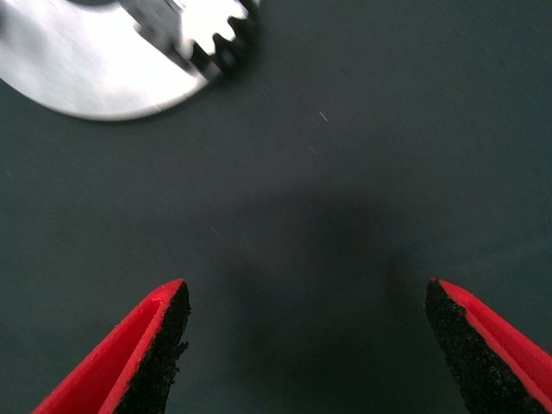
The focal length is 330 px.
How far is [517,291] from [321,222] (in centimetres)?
9.5

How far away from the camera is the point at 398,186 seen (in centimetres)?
14.4

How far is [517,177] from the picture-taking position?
5.55 inches

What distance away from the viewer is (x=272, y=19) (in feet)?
0.44

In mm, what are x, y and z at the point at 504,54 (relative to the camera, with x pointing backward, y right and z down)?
(-133, 92, -64)

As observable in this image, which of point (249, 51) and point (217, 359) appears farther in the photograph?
point (217, 359)

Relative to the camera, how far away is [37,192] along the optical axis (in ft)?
0.49

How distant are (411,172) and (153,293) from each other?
4.43 inches

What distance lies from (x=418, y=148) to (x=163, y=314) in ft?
0.39

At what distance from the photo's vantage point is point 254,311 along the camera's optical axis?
0.511 ft

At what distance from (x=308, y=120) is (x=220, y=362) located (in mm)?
121

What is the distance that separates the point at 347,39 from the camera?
0.442 feet

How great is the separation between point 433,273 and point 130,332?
12.7 cm

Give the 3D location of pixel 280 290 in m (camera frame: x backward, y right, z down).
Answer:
(-0.154, 0.001, 0.035)

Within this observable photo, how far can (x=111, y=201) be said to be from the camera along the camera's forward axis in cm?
14.9

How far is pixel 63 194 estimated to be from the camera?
150mm

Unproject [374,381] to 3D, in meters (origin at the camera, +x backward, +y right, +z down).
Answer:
(-0.159, 0.047, 0.081)

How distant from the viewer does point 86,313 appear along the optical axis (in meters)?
0.16

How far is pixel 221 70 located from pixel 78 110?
63 millimetres
